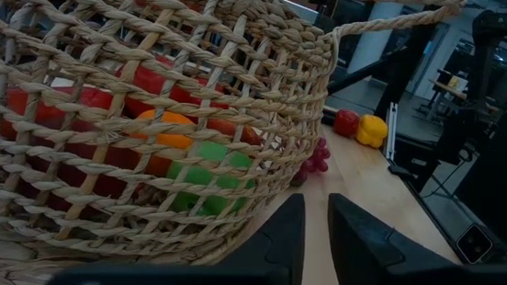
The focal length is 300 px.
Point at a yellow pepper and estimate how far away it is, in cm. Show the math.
Location: (373, 128)
Edge pixels: (358, 127), (387, 135)
Size in the image = √((387 - 358)² + (135 - 127)²) = 30 px
True size ≈ 7.3 cm
Distance from the camera = focal length × true size / size in the image = 300 × 7.3 / 30 = 73.0 cm
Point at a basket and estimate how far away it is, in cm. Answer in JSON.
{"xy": [208, 56], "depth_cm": 19.0}
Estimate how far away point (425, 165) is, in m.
0.86
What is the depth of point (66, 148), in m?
0.18
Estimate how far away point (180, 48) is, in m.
0.18
